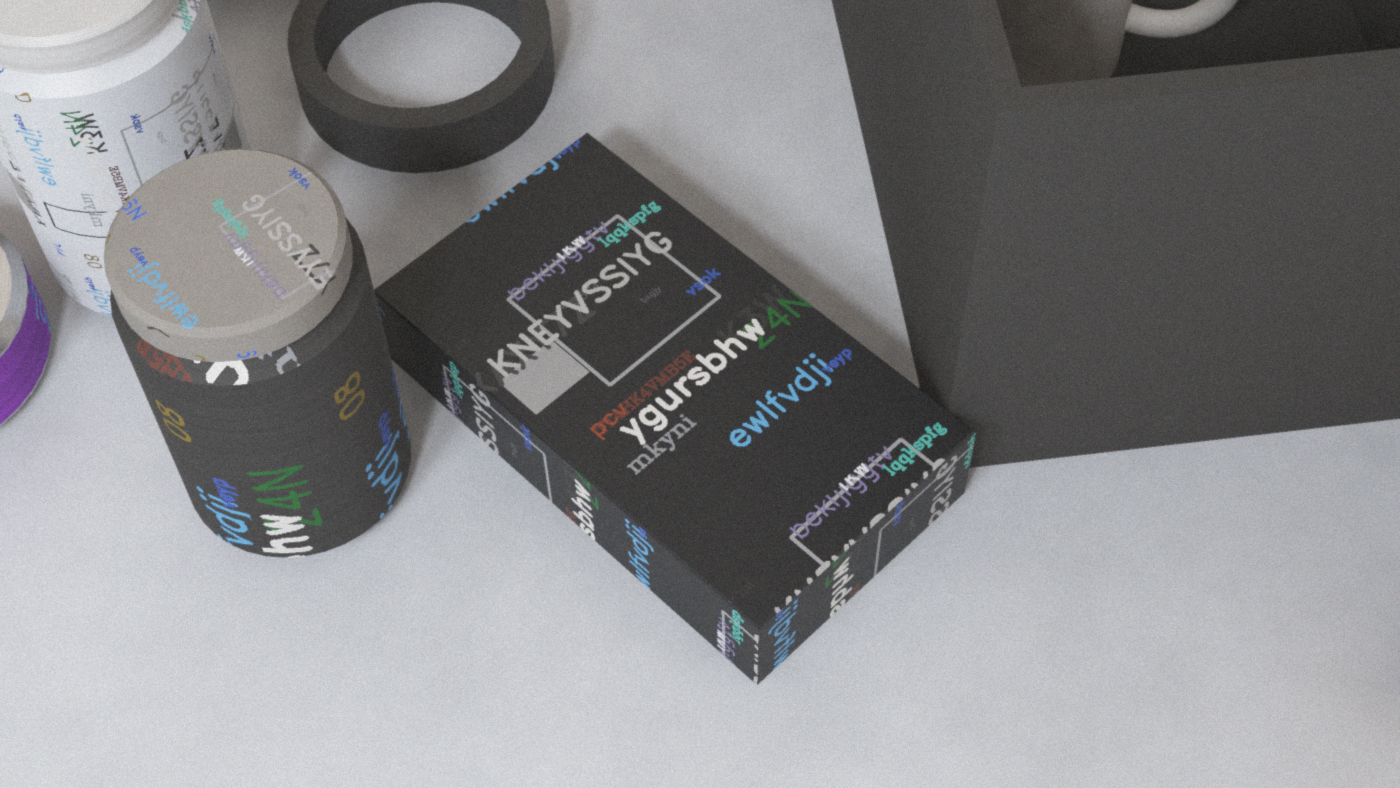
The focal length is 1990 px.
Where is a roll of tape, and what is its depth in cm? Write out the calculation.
Location: (420, 128)
Opposite edges: (297, 86), (552, 86)
Apparent size = 552 - 297 = 255 px
Physical size ~ 9.1 cm
Depth = focal length * physical size / apparent size = 1990 * 9.1 / 255 = 71.0 cm
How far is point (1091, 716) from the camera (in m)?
0.591
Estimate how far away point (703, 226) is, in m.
0.650
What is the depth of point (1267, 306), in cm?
58.6
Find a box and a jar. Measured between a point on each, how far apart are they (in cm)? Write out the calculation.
Box: pixel (676, 401), depth ~ 61.2 cm
Jar: pixel (260, 350), depth ~ 53.5 cm
Gap in the image plane ~ 11.2 cm
Depth gap = 61.2 - 53.5 = 7.7 cm
Distance = sqrt(gap in the image plane**2 + depth gap**2) = sqrt(11.2**2 + 7.7**2) = 13.6 cm
